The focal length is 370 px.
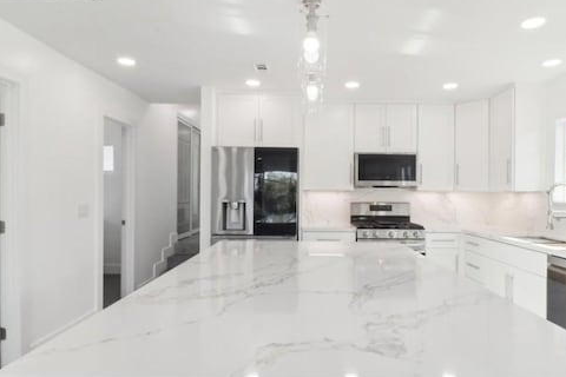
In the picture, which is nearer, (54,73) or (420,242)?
(54,73)

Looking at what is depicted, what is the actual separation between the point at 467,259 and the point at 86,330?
12.7 feet

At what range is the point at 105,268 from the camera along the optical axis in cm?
587

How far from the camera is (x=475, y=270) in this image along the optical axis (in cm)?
370

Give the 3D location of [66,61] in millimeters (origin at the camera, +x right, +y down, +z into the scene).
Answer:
(-1815, -1067, 3301)

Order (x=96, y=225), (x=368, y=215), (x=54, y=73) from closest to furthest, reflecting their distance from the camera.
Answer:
(x=54, y=73) → (x=96, y=225) → (x=368, y=215)

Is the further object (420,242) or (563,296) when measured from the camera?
(420,242)

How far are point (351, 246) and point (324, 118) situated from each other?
2267mm

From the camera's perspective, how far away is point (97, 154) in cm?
376

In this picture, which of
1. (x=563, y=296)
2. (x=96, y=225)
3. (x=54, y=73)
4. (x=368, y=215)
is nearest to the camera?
(x=563, y=296)

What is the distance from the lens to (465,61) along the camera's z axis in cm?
299

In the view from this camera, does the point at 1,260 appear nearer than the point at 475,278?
Yes

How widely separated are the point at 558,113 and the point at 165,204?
5017 millimetres

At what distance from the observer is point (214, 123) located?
415 centimetres

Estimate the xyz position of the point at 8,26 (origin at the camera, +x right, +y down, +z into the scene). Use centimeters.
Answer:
(-184, -109, 267)

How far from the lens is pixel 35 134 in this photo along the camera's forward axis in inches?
116

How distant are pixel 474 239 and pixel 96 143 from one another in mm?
3964

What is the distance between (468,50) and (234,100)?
2445 millimetres

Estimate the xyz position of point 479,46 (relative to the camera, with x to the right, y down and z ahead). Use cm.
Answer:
(147, -106, 268)

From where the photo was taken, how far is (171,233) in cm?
584

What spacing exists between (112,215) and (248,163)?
3202 mm

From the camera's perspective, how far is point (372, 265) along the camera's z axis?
172 centimetres

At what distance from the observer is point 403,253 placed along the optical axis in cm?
206
